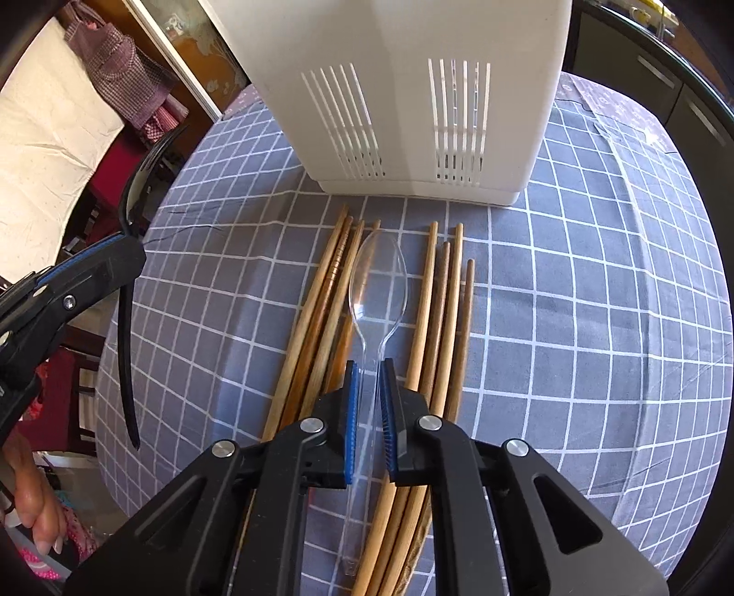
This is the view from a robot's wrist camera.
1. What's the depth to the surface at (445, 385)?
approx. 13.9 centimeters
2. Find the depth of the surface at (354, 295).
approx. 16.5 centimeters
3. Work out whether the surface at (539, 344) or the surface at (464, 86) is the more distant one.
the surface at (539, 344)
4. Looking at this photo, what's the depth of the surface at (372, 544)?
approx. 11.4 centimeters
